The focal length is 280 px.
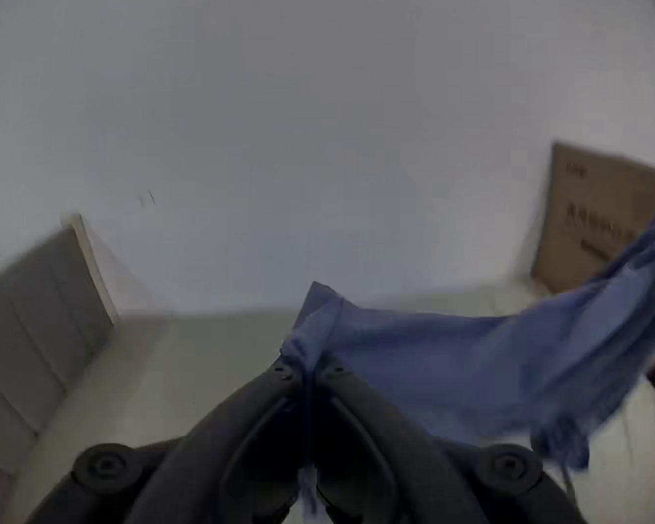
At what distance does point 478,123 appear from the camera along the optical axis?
0.613m

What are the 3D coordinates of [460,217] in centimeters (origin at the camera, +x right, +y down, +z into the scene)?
(37.8, -11.7, 73.5)

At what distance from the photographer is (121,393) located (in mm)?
516

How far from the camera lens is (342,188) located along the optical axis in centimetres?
66.5

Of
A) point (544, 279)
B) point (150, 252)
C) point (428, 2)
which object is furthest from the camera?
point (544, 279)

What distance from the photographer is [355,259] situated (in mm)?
762

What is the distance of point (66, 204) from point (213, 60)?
62.0 centimetres

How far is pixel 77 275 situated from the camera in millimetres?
611

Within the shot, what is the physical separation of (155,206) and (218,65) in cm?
39.5

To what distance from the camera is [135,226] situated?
65.2cm

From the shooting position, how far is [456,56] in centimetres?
52.8

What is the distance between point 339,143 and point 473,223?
0.453 metres

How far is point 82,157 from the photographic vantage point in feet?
1.772

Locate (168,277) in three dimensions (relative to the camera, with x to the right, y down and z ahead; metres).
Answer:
(-0.462, 0.053, 0.735)

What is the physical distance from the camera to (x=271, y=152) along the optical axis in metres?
0.608

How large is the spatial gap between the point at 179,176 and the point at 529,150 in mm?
985

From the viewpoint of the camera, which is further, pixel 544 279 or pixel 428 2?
pixel 544 279

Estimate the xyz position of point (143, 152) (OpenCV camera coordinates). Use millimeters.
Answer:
(-462, -266, 567)

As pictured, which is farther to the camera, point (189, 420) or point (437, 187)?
point (437, 187)

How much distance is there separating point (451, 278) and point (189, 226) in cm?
77.8

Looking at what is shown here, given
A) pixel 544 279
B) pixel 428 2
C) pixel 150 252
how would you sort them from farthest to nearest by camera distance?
pixel 544 279 → pixel 150 252 → pixel 428 2

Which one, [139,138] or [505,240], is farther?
[505,240]

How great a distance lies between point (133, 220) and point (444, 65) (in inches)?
36.09
